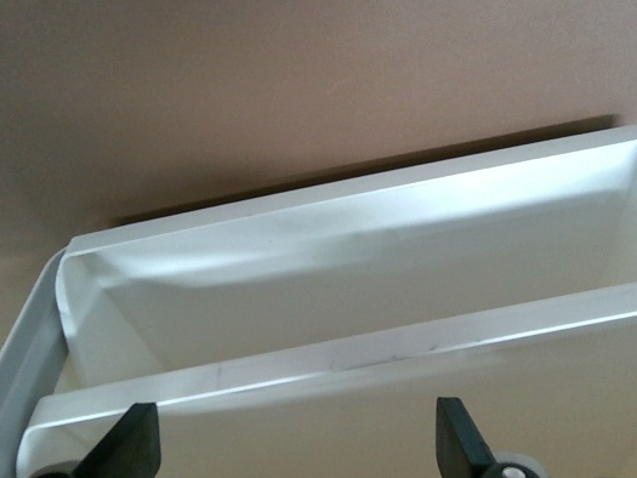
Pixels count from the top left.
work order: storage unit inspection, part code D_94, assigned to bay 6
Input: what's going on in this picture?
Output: a robot gripper is up close to an empty, open white plastic compartment, with a plain brownish surface behind it.
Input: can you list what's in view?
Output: open white bin or drawer, brown surface, grey side piece, black gripper tips
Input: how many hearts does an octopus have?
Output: three
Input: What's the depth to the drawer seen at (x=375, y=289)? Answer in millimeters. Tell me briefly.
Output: 234 mm, roughly.
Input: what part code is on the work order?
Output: the part code is D_94.
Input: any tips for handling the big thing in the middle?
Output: grip the front edge, move it gently
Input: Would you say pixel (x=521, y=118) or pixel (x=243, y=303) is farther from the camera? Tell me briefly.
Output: The farther one is pixel (x=243, y=303).
